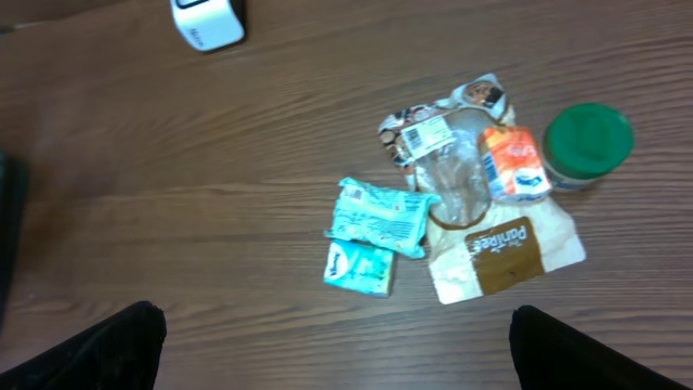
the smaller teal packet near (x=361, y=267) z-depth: 39.2cm
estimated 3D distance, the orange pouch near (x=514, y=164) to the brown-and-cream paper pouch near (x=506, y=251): 8.9cm
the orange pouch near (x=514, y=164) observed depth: 34.1cm
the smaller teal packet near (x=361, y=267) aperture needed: 5.4cm
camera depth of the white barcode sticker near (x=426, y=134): 39.6cm
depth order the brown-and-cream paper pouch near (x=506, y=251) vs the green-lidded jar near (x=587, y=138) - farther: the brown-and-cream paper pouch
